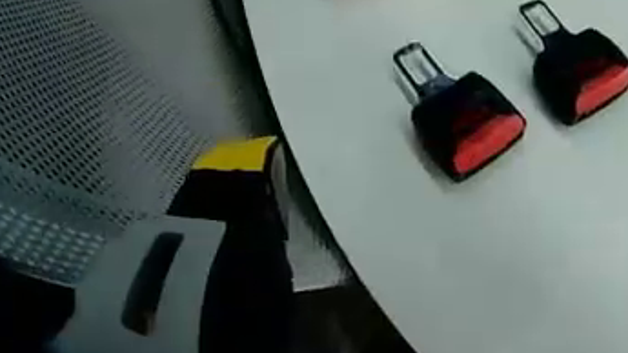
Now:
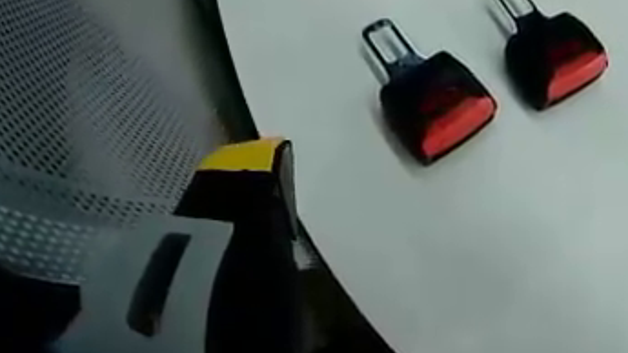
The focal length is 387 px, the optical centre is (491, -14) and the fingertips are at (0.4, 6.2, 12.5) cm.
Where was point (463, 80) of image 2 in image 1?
[492, 99]
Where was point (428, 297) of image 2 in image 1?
[459, 310]
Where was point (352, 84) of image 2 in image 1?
[384, 107]
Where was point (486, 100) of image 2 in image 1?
[515, 118]
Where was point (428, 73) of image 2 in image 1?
[459, 94]
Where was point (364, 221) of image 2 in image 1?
[398, 238]
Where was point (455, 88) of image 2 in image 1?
[485, 106]
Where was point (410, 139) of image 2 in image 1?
[442, 157]
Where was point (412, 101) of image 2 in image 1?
[443, 121]
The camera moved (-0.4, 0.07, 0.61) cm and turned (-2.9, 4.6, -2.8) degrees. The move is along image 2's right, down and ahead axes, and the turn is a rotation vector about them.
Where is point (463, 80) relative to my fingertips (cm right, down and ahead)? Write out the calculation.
Match in image 1: (492, 99)
Lens distortion: small
Corrected for the turn = (492, 99) rotated by (2.9, -4.6, 2.8) degrees = (456, 78)
Shift in x = 456 - 463 = -7 px, too small to triangulate
Estimated depth ≈ 20.6 cm
Right of the camera = (x - centre x) * depth / focal length = (463 - 491) * 20.6 / 387 = -1.5 cm
Down from the camera = (y - centre y) * depth / focal length = (80 - (-14)) * 20.6 / 387 = 5.0 cm
From the fingertips = (right, down, depth) - fingertips = (-1.5, 5.0, 20.6) - (0.4, 6.2, 12.5) = (-1.9, -1.2, 8.1) cm
Would closing now pinch that exact spot? no
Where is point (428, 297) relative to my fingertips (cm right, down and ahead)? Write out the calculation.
Match in image 1: (459, 310)
Lens distortion: too large to triangulate
Estimated depth ≈ 14.2 cm
Right of the camera ≈ -3.1 cm
Down from the camera ≈ 15.2 cm
From the fingertips = (right, down, depth) - fingertips = (-3.1, 15.2, 14.2) - (0.4, 6.2, 12.5) = (-3.5, 9.0, 1.7) cm
Would closing now pinch that exact spot? no
